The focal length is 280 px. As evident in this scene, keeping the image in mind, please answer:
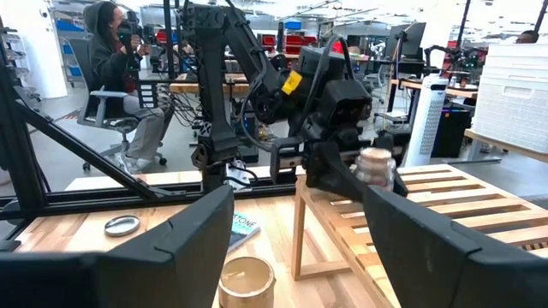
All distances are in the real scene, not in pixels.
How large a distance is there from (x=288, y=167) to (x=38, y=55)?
18.876ft

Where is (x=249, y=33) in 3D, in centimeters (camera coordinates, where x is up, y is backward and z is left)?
(21.3, -49.5, 4.2)

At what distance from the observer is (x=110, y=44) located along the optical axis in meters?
2.086

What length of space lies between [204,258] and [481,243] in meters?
0.068

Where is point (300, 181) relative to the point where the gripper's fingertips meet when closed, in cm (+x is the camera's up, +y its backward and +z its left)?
(-1.9, -26.3, -2.5)

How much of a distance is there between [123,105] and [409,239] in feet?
8.266

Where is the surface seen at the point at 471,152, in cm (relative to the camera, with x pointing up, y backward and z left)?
(0.7, -282.6, -202.1)

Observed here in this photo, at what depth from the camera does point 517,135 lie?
90.9 cm

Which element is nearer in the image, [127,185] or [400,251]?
[400,251]

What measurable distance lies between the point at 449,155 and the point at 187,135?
286.3 cm

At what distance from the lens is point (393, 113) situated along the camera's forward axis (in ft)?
13.187

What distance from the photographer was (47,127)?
50.6cm

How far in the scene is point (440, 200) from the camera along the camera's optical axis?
32.7cm

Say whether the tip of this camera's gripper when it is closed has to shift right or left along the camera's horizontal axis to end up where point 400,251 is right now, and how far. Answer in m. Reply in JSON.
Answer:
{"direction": "right", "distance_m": 0.027}

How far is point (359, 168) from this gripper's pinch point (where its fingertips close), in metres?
0.210

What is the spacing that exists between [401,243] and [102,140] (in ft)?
10.089

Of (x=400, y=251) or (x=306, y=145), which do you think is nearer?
(x=400, y=251)

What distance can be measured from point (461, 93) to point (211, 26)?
2.863m

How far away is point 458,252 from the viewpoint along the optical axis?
6.1 cm

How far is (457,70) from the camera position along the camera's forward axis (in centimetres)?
314.4

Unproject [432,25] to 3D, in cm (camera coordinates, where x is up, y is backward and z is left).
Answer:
(164.6, -355.2, -204.7)

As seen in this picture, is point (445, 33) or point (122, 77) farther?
point (445, 33)

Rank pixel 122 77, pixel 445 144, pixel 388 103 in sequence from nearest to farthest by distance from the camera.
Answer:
1. pixel 122 77
2. pixel 445 144
3. pixel 388 103

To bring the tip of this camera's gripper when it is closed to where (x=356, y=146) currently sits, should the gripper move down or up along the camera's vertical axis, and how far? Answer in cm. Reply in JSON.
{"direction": "up", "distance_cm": 2.7}

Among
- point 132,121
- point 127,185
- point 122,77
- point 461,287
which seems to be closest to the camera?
point 461,287

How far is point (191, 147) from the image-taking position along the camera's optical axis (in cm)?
290.6

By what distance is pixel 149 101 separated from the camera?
82.41 inches
